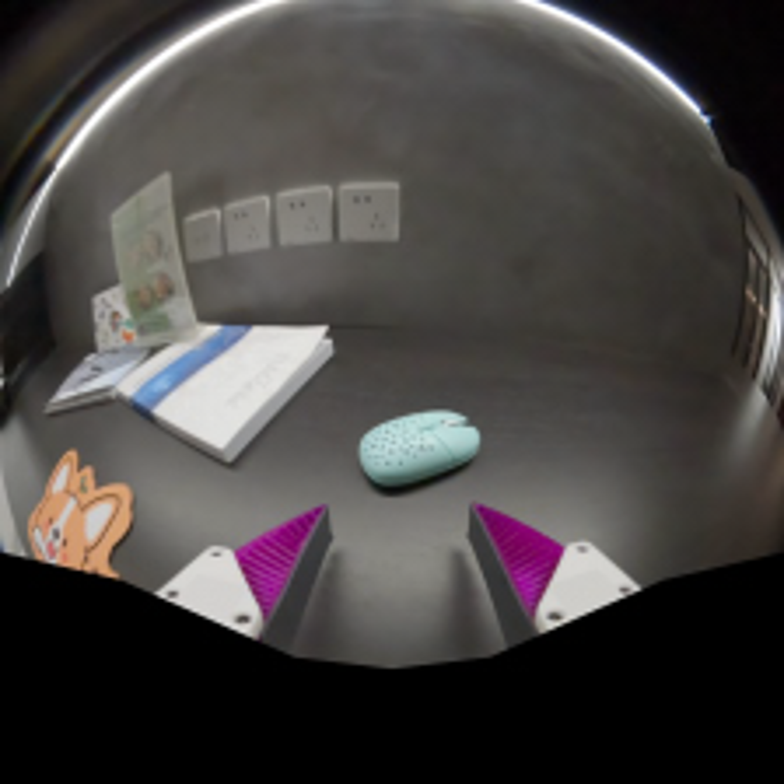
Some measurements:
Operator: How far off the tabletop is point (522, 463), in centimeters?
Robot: 0.0 cm
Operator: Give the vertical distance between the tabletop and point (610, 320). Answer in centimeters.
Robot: 5.7 cm
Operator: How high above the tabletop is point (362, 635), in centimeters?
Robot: 0.0 cm
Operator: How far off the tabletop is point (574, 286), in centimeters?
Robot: 10.4 cm
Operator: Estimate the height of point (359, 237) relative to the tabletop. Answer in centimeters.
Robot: 15.2 cm
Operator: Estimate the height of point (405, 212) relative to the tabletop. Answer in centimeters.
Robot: 19.0 cm
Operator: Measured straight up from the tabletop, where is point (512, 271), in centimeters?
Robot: 11.2 cm
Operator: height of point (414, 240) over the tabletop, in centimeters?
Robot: 14.7 cm
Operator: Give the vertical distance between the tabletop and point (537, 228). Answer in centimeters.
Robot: 18.8 cm
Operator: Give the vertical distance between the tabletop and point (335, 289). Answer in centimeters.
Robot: 6.8 cm
